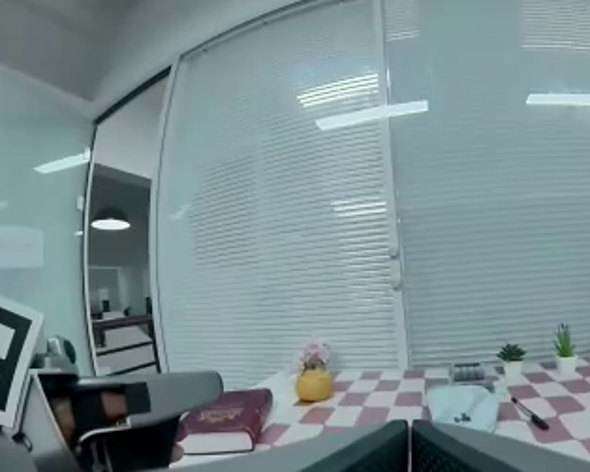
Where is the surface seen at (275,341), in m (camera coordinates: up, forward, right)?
(-0.375, 1.034, -0.087)

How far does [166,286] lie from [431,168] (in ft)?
4.00

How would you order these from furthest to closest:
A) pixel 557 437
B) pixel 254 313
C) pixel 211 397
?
pixel 254 313
pixel 557 437
pixel 211 397

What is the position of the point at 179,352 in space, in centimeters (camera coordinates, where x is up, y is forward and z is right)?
(-49.1, 127.6, -54.4)

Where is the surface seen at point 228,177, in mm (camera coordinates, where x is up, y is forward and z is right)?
(237, 1249, -276)

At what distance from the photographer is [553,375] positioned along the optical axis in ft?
1.44

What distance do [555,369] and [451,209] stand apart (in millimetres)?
569

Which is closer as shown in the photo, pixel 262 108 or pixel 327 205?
pixel 327 205

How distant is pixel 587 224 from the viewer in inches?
21.74

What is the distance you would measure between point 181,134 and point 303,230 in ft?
2.84

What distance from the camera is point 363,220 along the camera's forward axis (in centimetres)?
92.6

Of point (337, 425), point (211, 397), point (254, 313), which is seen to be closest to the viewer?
point (211, 397)

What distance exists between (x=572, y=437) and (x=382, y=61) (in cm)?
122.6

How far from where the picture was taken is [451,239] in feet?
2.53

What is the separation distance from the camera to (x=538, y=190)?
651 millimetres

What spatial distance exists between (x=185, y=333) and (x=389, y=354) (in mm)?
900

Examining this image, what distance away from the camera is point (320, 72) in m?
1.12

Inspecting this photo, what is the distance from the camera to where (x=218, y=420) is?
1.707 ft

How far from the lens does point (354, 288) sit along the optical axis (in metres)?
0.91

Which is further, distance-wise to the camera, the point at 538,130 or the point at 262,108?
the point at 262,108

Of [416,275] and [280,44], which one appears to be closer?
[416,275]

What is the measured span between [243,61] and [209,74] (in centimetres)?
20.6

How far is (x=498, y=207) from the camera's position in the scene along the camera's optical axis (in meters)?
0.71
